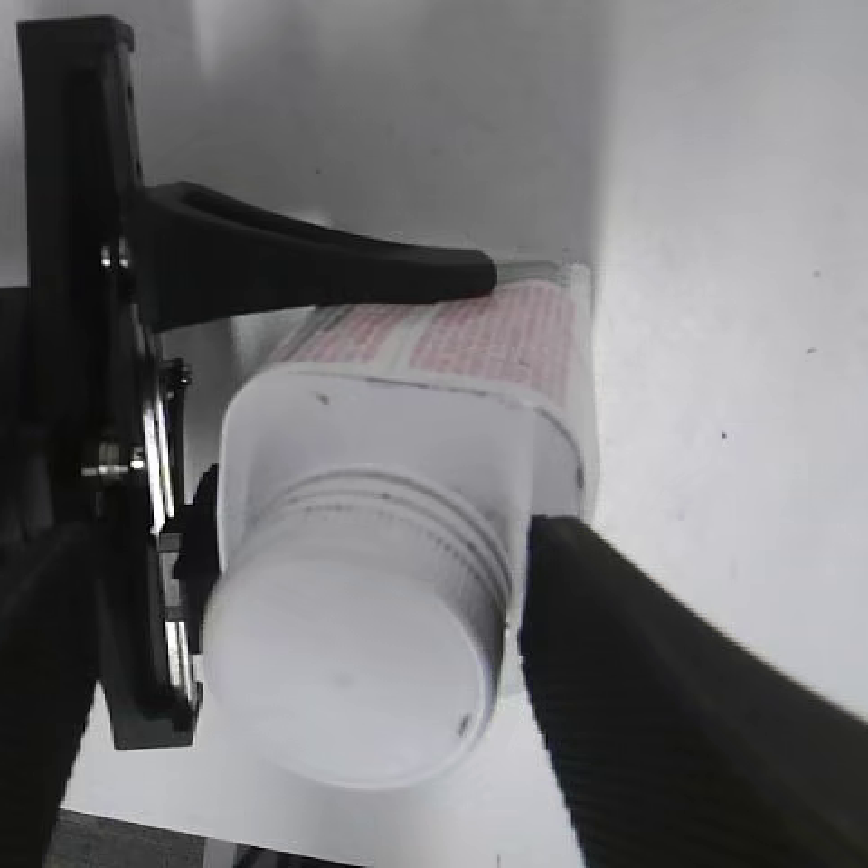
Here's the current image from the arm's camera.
Prompt: How far am I from the cap located at <355, 660>, measured at the fingertips? Measure in centimetres. Leave out the unit.
Response: 1.8

Prompt: Quick one: gripper-relative move to the bottle located at <434, 387>, all three components? Measure in centimetres. Leave out the unit. Positive means left and down and forward.
Response: [-1.8, -2.4, +1.4]

